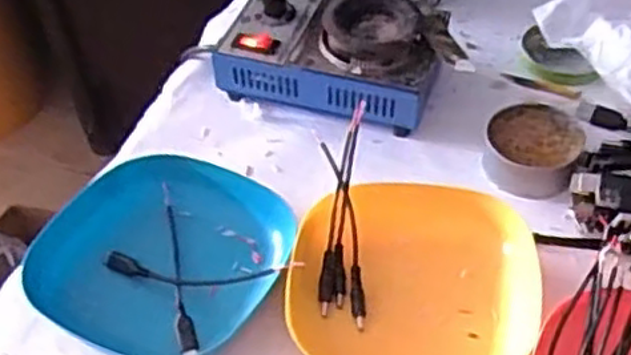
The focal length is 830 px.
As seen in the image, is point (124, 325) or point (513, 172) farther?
point (513, 172)

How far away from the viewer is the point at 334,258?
0.491 meters

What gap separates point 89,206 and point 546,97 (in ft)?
1.084

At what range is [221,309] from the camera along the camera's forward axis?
18.90 inches

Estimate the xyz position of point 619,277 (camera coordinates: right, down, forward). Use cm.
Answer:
(16.9, 5.5, 44.8)

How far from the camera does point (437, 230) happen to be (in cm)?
50.3

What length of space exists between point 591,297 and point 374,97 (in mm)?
208

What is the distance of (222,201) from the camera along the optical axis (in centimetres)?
53.6

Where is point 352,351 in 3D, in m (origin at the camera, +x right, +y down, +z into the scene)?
(0.021, 0.098, 0.460)

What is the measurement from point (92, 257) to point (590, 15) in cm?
40.6

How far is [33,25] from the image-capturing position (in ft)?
4.160

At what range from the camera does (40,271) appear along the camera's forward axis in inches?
18.84

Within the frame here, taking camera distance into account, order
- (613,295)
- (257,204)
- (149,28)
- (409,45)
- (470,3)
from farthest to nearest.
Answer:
(149,28) > (470,3) > (409,45) > (257,204) > (613,295)

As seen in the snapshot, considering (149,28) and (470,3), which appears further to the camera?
(149,28)

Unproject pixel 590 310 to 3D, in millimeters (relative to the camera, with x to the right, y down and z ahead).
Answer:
(150, 72, 439)

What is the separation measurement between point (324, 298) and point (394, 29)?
0.204 meters

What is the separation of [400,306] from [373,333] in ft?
0.077

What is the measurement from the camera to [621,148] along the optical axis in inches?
21.61

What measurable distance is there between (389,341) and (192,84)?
26.7 cm

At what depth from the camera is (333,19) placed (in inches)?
22.92

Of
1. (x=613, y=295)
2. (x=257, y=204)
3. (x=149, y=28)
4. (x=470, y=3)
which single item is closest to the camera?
(x=613, y=295)

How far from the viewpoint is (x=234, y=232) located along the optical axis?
1.733 feet

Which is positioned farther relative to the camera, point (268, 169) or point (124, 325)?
point (268, 169)
